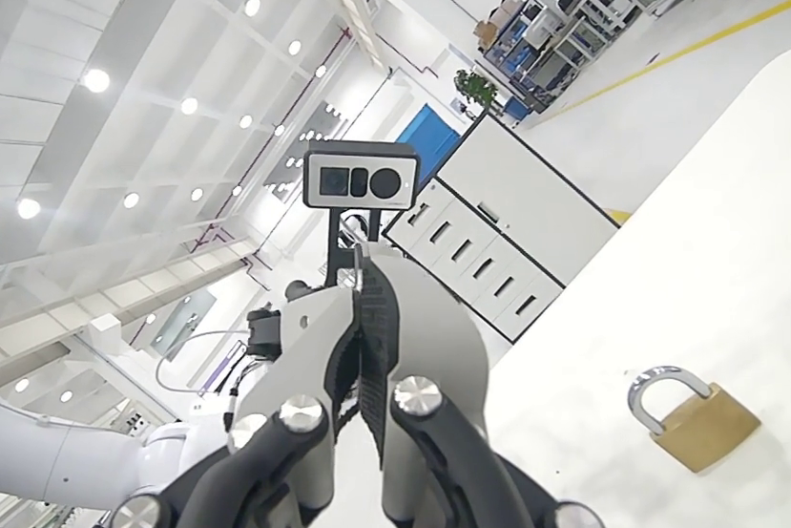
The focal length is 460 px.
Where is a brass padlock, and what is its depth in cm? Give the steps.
Position in the image: (711, 425)
Opposite edges: (661, 446), (712, 384)
Size in pixels = √((712 − 661)² + (446 − 384)²) = 80 px
True size ≈ 4.3 cm
Depth = focal length × true size / size in pixels = 460 × 4.3 / 80 = 24.7 cm
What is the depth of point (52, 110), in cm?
353.0
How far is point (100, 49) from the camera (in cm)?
366.9
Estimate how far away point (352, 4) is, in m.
5.580
